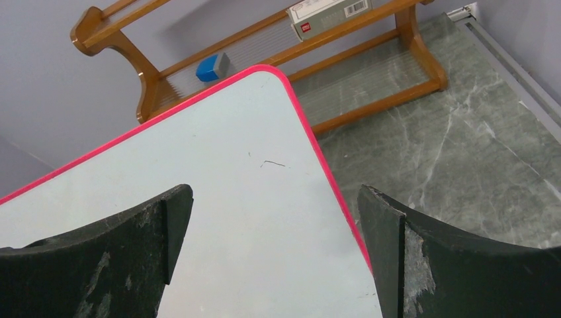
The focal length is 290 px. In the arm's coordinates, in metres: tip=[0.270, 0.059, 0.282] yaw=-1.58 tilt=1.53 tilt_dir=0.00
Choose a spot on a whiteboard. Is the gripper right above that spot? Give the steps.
Whiteboard: at (271, 263)
Spot straight below the gripper: (355, 284)
Gap right in the image ≈ -0.076 m
Gap up in the image ≈ 0.018 m
Image right, in the arm's axes = (cos(yaw), sin(yaw)) = (cos(-1.58), sin(-1.58)) = (-0.009, -1.000)
Image up, in the arm's axes = (-sin(yaw), cos(yaw)) = (1.000, -0.009)
Move = gap right × image right + gap up × image up = -0.076 × (-0.009, -1.000) + 0.018 × (1.000, -0.009) = (0.019, 0.076) m
New position = tip + move = (0.270, 0.059) + (0.019, 0.076) = (0.289, 0.135) m
Distance to move = √(0.019² + 0.076²) = 0.078 m
Lined up (within 0.02 m)? 0.078 ≥ 0.02, so no
